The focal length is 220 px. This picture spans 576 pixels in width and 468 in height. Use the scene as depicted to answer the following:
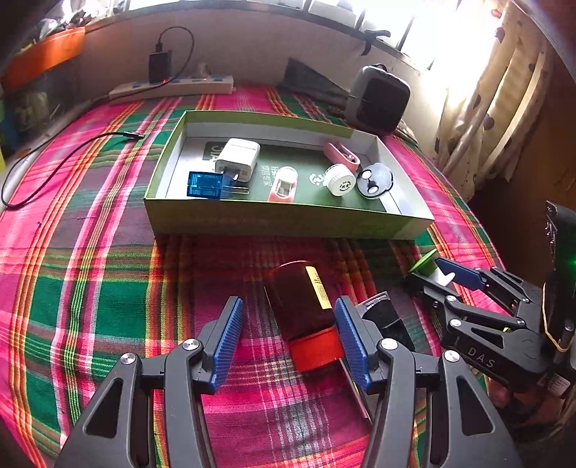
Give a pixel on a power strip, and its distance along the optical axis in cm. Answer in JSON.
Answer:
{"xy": [173, 86], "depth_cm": 29.4}

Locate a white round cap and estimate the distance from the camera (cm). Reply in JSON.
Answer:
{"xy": [338, 179], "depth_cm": 19.2}

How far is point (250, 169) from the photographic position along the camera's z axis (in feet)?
0.590

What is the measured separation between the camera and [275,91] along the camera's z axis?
409 millimetres

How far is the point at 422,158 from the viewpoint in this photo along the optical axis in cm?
40.1

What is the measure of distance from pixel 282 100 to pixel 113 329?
45.4 cm

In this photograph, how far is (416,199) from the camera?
7.99 inches

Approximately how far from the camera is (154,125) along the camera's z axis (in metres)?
0.228

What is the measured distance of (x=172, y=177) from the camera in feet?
0.572

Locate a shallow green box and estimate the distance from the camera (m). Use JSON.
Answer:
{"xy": [288, 220], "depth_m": 0.150}

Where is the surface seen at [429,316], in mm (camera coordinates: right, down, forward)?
(123, 62, 157)

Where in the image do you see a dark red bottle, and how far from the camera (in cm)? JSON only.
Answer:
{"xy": [299, 302], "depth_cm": 10.8}

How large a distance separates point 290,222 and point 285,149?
0.425 feet

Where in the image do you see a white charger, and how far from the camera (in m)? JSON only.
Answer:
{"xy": [239, 158], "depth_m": 0.178}

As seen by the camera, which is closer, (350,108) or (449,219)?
(449,219)

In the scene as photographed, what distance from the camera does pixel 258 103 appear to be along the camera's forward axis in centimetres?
33.6

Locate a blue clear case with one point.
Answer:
(205, 184)

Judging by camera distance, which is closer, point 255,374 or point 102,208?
point 255,374

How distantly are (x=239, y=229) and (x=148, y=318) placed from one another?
0.084 meters

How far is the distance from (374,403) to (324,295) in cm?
7.6

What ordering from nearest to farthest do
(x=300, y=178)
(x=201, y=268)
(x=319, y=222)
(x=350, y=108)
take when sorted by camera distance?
(x=201, y=268), (x=319, y=222), (x=300, y=178), (x=350, y=108)

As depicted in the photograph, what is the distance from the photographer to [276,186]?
16.5 centimetres

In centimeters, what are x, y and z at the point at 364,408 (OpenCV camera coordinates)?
(4.5, 9.6, 9.9)
